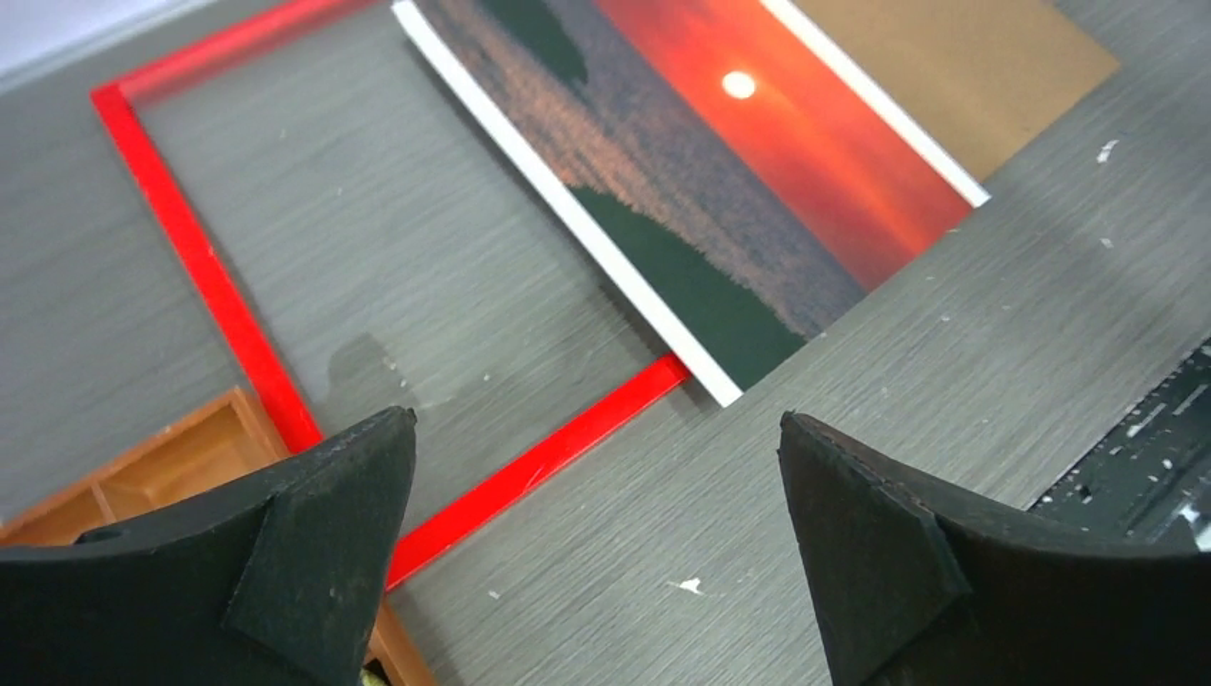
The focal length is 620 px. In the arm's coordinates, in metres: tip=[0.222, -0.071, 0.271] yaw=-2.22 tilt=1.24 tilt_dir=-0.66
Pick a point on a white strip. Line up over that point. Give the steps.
White strip: pixel (717, 382)
Where the gripper would land: (584, 520)
Offset right in the picture: about 0.083 m
Offset up in the picture: about 0.082 m
Picture right, in the arm's axes = (cos(yaw), sin(yaw)) = (cos(-2.22), sin(-2.22)) = (-0.605, -0.797)
Picture up, in the arm's axes = (-sin(yaw), cos(yaw)) = (0.797, -0.605)
Move = offset right * picture right + offset up * picture up = 0.083 * (-0.605, -0.797) + 0.082 * (0.797, -0.605) = (0.015, -0.116) m
Goal = tip + move = (0.222, -0.071) + (0.015, -0.116) = (0.237, -0.187) m
Length of the move = sqrt(0.015^2 + (-0.116)^2) = 0.117 m
Already lined up (within 0.02 m)? 0.117 >= 0.02, so no
